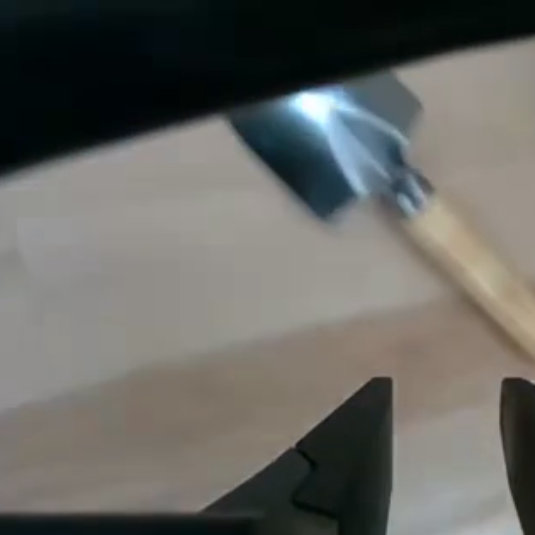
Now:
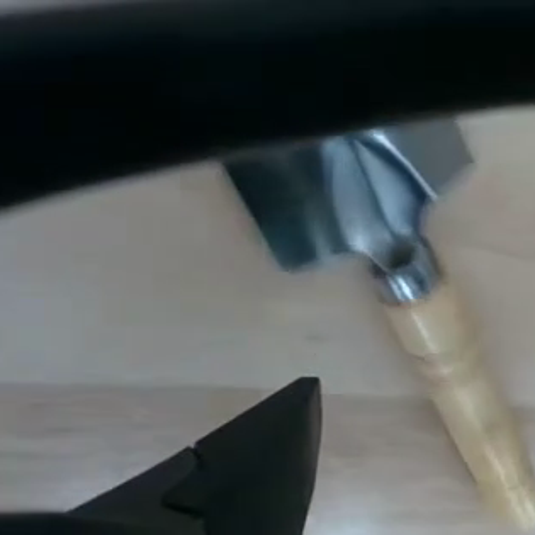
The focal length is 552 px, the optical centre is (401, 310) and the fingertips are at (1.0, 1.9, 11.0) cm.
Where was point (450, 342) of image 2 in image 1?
[450, 232]
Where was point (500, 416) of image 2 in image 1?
[516, 286]
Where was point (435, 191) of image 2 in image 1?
[405, 135]
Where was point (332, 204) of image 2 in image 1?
[336, 163]
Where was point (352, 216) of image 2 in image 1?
[353, 167]
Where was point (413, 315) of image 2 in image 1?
[421, 223]
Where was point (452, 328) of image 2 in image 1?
[451, 221]
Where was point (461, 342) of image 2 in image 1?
[458, 230]
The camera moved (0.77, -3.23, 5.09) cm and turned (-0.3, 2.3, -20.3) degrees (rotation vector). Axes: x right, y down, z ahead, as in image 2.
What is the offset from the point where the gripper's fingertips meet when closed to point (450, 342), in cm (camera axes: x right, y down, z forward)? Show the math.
Match in image 1: (450, 232)
Lens distortion: small
Corrected for the turn = (450, 232) rotated by (0.3, -2.3, 20.3) degrees = (453, 247)
Shift in y = 247 - 342 = -95 px
Pixels from centre = 247 - 310 = -63 px
Depth = (focal length · move down - pixels from centre · move ahead) / shift = (552 · (-3.23) - (-63) · 5.09) / (-95) = (-1782.96 - (-320.67)) / (-95) = -1462.29 / (-95) = 15.4 cm
Right of the camera = (x - centre x) · depth / focal length = (450 - 401) · 15.4 / 552 = 1.4 cm
Down from the camera = (y - centre y) · depth / focal length = (342 - 310) · 15.4 / 552 = 0.9 cm
From the fingertips = (right, down, depth) - fingertips = (1.4, 0.9, 15.4) - (1.0, 1.9, 11.0) = (0.4, -1.0, 4.4) cm
Between the fingers? no
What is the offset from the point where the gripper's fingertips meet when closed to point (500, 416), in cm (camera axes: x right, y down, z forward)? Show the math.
Match in image 1: (516, 286)
Lens distortion: small
Corrected for the turn = (516, 286) rotated by (0.3, -2.3, 20.3) degrees = (495, 321)
Shift in y = 321 - 416 = -95 px
Pixels from centre = 321 - 310 = 11 px
Depth = (focal length · move down - pixels from centre · move ahead) / shift = (552 · (-3.23) - 11 · 5.09) / (-95) = (-1782.96 - 55.99) / (-95) = -1838.95 / (-95) = 19.4 cm
Right of the camera = (x - centre x) · depth / focal length = (500 - 401) · 19.4 / 552 = 3.5 cm
Down from the camera = (y - centre y) · depth / focal length = (416 - 310) · 19.4 / 552 = 3.7 cm
From the fingertips = (right, down, depth) - fingertips = (3.5, 3.7, 19.4) - (1.0, 1.9, 11.0) = (2.5, 1.8, 8.4) cm
Between the fingers? no
